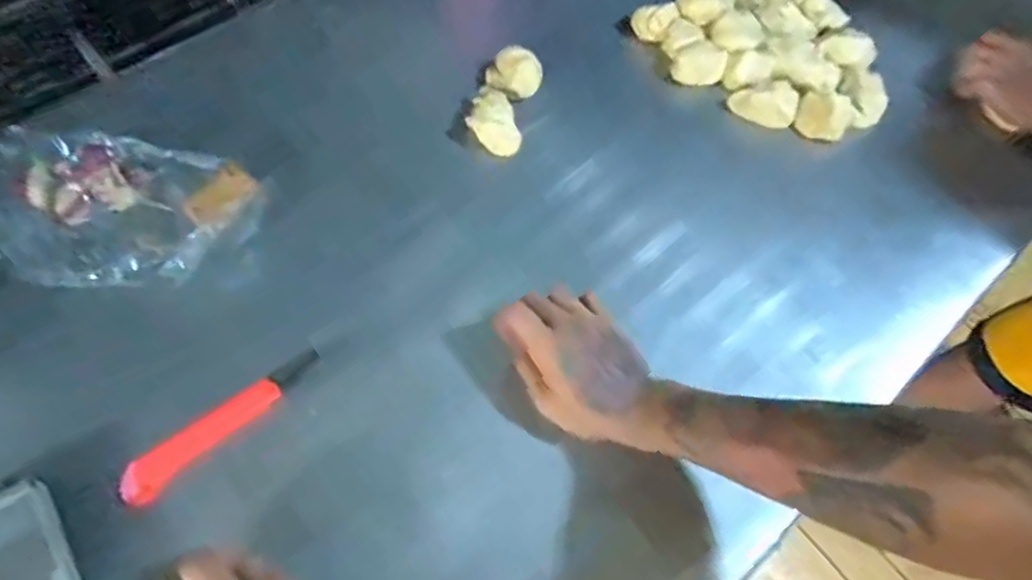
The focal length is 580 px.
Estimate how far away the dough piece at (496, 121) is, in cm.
61.7
